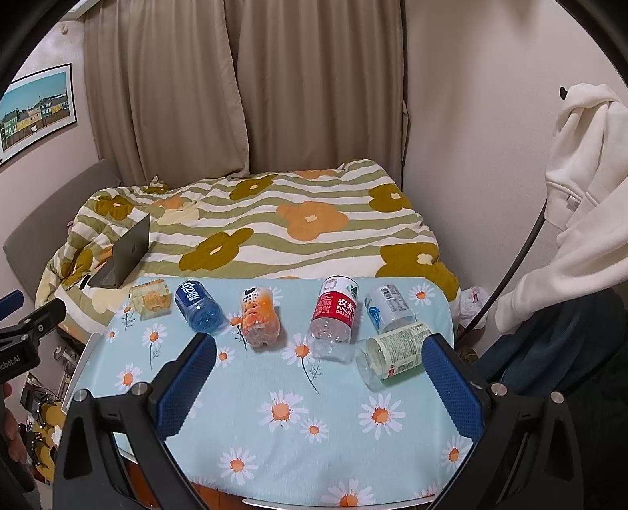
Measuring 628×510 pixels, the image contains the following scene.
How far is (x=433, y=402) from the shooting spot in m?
0.27

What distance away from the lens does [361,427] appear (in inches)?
10.21

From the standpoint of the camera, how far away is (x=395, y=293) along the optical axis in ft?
1.21

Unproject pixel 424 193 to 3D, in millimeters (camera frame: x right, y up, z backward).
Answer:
(586, 333, -1191)

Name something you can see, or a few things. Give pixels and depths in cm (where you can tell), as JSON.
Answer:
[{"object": "red-label cup", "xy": [333, 320], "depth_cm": 33.6}, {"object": "white garment", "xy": [584, 186]}, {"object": "laptop", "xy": [124, 254], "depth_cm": 75.3}, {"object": "blue cup", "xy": [198, 306], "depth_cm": 36.0}, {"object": "pale green-label cup", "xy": [394, 353], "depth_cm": 28.5}, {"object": "blue-white cup", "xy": [389, 308], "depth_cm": 34.8}]

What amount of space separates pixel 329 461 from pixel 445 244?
3.334 ft

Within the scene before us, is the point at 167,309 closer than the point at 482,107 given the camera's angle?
Yes

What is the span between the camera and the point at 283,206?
104.0cm

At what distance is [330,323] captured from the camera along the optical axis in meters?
0.34

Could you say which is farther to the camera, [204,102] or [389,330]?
[204,102]

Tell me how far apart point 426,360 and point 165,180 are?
1.97m

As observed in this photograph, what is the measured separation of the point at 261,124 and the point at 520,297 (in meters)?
1.54

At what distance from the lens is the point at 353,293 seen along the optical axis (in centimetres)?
38.6

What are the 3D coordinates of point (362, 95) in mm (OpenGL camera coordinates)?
(300, 1017, -1299)

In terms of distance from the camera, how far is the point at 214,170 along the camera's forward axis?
1.46 meters

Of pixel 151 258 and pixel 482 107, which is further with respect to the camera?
pixel 151 258

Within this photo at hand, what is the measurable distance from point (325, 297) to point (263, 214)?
27.01 inches

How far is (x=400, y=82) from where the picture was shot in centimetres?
111.6
